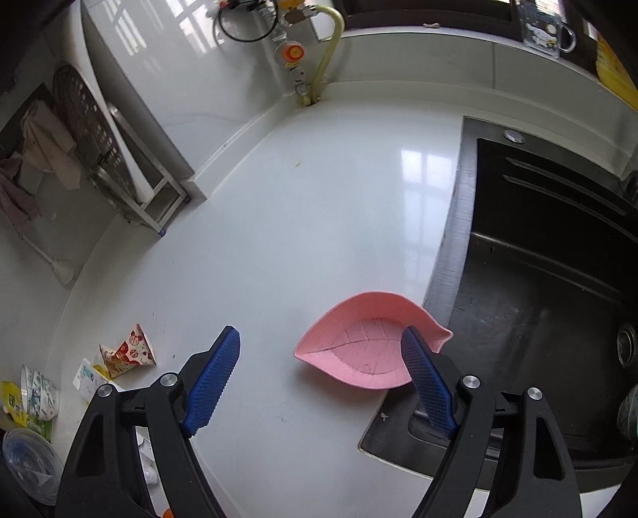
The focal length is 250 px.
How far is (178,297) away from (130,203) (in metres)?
0.172

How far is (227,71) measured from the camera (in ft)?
0.925

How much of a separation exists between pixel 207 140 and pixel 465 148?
37.2 cm

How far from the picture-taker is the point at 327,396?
0.157 m

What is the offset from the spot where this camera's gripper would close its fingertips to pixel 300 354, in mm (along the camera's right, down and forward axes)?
(-14, 19, 29)

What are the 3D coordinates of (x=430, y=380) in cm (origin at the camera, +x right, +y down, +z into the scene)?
(4.1, 4.0, 7.8)

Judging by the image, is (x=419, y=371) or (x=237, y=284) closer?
(x=419, y=371)

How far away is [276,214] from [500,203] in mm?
347

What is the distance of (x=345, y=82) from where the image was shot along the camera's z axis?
1.232ft

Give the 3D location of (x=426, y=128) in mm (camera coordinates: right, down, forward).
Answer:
(152, -206, 285)

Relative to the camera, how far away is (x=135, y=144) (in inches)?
9.50

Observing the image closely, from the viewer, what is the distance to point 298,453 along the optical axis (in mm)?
139

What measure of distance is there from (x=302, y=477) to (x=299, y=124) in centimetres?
48.9

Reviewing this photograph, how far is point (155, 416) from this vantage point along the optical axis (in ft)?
0.170

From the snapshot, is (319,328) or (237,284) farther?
(237,284)

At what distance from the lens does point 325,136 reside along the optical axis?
337 mm

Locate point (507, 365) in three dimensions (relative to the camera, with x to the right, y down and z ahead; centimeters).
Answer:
(28.5, 14.3, 27.4)

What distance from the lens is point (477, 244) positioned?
0.384 m

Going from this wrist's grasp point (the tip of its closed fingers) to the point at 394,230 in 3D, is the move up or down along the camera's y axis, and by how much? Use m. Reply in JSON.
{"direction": "up", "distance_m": 0.073}

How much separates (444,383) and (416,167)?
24.7 centimetres

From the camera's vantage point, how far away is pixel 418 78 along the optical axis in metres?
0.307

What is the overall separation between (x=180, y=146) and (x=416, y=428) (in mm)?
419

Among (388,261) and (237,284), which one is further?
(237,284)

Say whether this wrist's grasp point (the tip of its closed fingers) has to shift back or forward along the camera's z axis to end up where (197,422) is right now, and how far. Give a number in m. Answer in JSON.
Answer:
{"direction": "back", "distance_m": 0.067}

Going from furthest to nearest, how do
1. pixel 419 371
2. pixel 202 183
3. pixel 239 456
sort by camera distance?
pixel 202 183 > pixel 239 456 > pixel 419 371

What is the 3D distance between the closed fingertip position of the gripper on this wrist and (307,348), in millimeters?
36

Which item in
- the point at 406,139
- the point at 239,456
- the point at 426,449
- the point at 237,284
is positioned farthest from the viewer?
the point at 406,139
